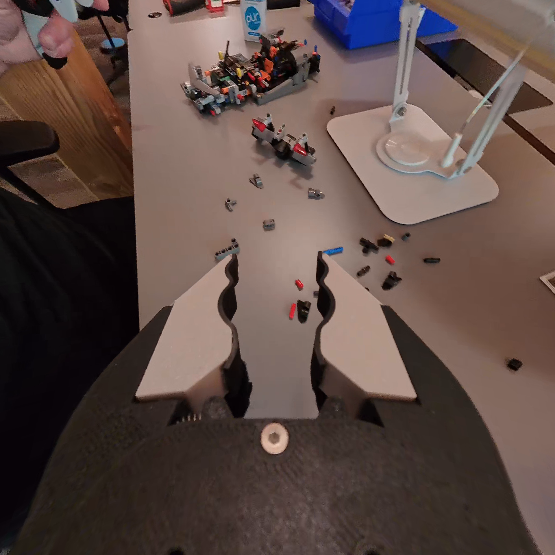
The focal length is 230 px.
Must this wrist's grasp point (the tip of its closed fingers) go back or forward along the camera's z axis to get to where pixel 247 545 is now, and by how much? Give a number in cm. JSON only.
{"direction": "back", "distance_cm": 11.6}

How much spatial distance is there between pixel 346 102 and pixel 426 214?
10.22 inches

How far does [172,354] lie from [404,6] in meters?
0.391

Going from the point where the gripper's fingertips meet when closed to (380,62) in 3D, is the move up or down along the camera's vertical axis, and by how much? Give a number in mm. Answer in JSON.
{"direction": "up", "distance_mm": 412}

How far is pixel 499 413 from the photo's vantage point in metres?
0.202

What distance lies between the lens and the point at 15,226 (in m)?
0.224

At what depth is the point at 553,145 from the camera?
0.350 m

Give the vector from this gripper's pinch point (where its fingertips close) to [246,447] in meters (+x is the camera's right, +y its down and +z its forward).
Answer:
(-0.007, 0.050, -0.105)

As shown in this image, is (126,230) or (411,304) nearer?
(411,304)

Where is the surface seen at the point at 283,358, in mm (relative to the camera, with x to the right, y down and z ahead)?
(5, 78, 224)

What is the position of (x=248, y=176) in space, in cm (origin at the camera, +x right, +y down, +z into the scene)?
(-4.1, -14.3, 33.0)

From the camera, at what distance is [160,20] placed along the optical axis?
56.5 cm

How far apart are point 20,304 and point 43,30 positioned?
1.132 feet

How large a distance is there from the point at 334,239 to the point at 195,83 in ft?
1.134

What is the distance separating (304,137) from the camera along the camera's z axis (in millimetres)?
296

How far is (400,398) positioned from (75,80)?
2.665 feet

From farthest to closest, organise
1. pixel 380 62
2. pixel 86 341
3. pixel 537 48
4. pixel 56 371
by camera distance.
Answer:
pixel 380 62 > pixel 86 341 > pixel 56 371 > pixel 537 48

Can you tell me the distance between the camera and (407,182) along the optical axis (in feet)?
1.041

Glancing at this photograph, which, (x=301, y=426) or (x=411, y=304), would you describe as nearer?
(x=301, y=426)

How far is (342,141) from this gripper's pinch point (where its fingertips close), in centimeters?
29.6

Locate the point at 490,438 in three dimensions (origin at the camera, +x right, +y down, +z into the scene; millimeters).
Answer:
(49, 37, 54)

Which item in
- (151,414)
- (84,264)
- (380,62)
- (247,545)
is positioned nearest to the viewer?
(247,545)

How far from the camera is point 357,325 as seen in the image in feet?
0.271

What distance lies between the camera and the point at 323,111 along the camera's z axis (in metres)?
0.394

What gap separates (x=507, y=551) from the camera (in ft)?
0.125

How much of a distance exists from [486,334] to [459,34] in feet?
2.211

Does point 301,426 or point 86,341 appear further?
point 86,341
